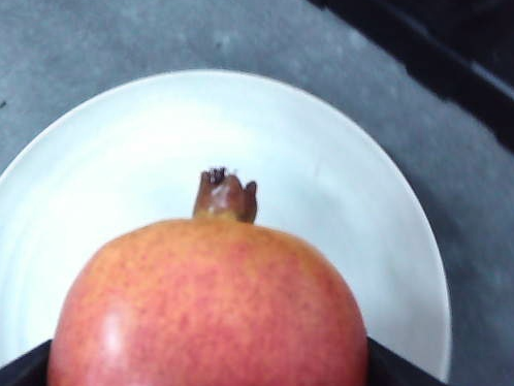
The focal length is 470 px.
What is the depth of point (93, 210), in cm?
21.1
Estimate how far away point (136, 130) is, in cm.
21.0
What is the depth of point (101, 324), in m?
0.091
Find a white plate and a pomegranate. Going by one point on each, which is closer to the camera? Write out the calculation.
White plate: at (113, 169), depth ≈ 21.2 cm
Pomegranate: at (207, 366), depth ≈ 8.4 cm
Depths: 8.4 < 21.2
Closer: pomegranate
